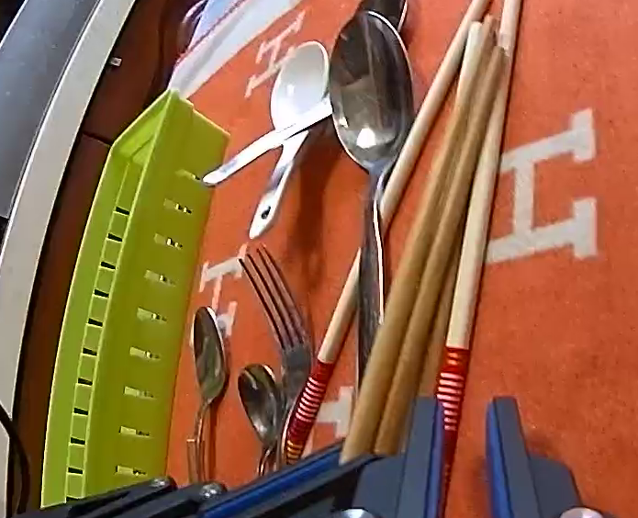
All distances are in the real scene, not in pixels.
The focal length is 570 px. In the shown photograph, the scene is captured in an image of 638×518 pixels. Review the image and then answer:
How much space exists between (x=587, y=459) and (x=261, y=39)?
12.78 inches

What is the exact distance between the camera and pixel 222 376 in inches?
9.72

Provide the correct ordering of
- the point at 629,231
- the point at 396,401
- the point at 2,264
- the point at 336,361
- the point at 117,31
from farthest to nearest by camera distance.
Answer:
the point at 117,31 > the point at 2,264 > the point at 336,361 > the point at 396,401 > the point at 629,231

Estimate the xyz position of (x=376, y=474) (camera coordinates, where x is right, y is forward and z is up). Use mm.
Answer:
(9, 99, -40)

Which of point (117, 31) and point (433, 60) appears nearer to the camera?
point (433, 60)

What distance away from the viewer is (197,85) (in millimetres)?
426

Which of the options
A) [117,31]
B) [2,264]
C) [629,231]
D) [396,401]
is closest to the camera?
[629,231]

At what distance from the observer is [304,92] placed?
0.839 ft

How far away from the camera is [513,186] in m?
0.15

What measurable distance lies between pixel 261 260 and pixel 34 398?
0.34 meters

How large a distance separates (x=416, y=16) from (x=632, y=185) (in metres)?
0.14

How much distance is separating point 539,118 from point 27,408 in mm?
479

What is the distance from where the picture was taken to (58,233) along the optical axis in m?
0.51

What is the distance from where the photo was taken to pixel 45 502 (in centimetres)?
32.3

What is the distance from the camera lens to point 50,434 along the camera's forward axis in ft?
1.11

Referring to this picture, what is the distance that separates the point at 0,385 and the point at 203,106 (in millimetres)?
291

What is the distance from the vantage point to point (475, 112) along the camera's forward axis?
166 mm

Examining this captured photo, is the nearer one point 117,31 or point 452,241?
point 452,241

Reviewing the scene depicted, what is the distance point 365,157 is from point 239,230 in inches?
3.97

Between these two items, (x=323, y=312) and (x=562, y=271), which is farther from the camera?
(x=323, y=312)

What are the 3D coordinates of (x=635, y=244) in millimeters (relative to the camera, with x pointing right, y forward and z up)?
(74, 118, 4)

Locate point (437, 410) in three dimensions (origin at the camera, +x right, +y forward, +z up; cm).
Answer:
(2.4, 11.2, -3.2)

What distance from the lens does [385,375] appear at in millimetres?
150
